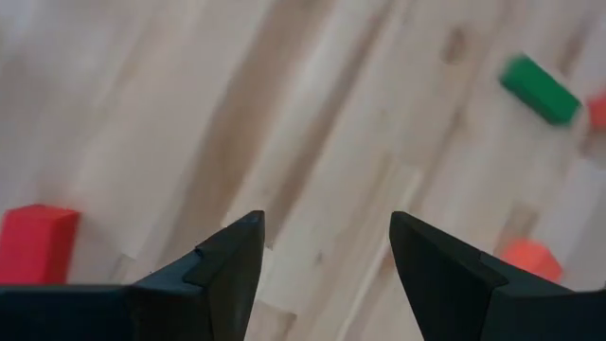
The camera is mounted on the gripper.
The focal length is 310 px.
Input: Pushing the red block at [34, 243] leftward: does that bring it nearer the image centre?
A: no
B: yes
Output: A: no
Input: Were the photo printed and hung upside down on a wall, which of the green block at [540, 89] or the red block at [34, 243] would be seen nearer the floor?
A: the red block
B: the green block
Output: B: the green block
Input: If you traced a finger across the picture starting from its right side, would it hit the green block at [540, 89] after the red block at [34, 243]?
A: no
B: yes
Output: A: no
